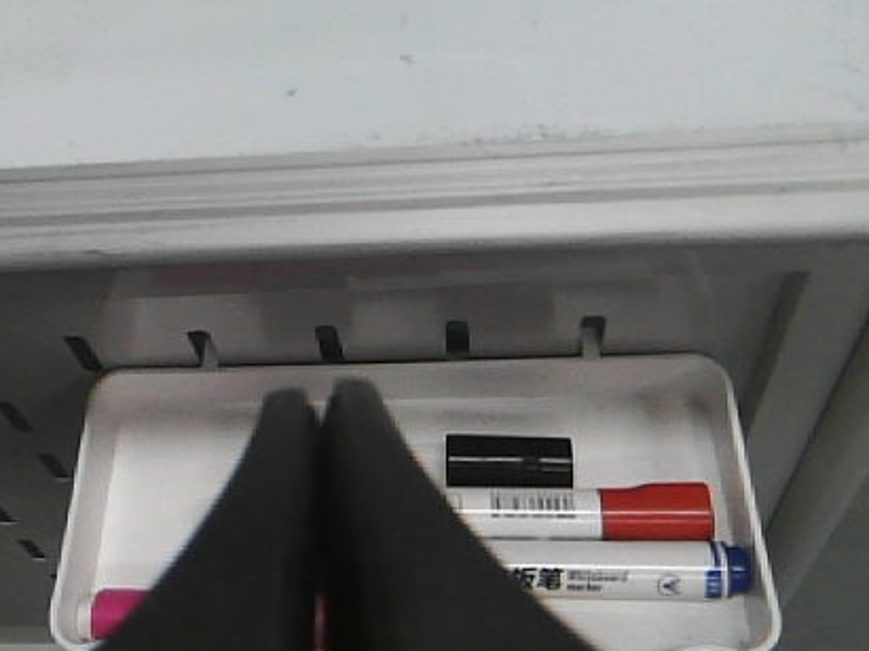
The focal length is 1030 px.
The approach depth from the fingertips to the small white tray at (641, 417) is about 7.0 inches.
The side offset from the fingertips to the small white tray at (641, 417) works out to 4.0 inches to the right.
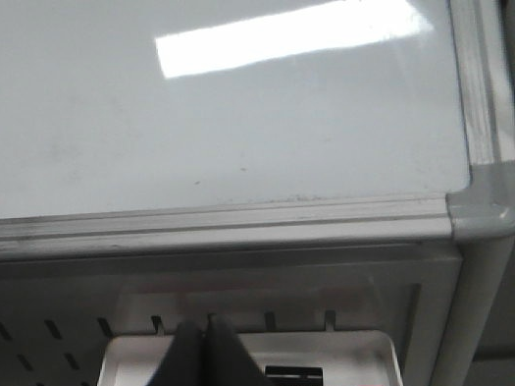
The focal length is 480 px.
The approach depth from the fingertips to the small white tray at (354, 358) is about 7.1 inches.
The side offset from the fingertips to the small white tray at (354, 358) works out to 4.1 inches to the right.
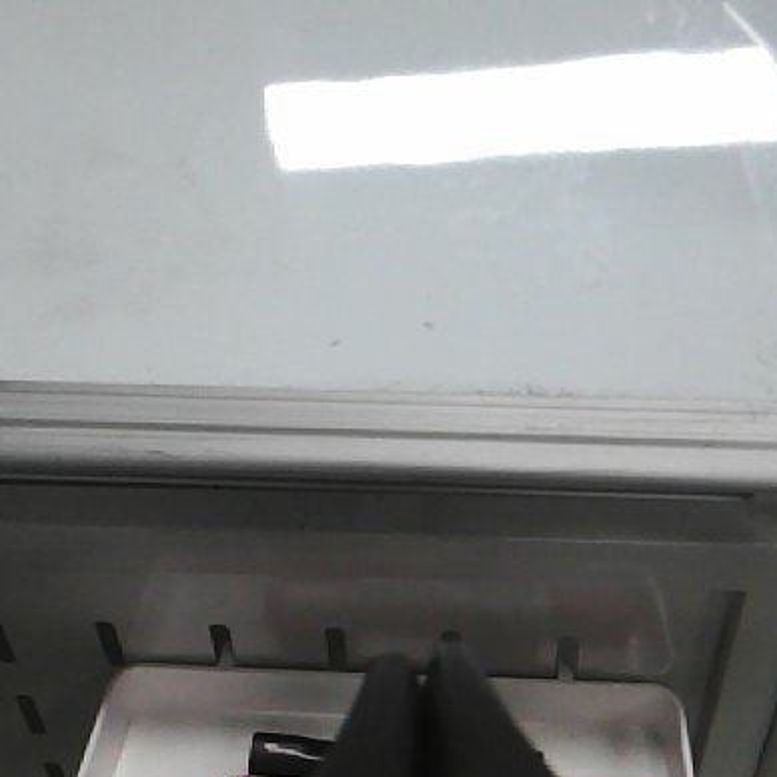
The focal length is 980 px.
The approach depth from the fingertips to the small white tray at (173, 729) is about 7.7 inches.
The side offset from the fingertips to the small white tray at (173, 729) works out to 3.4 inches to the left.
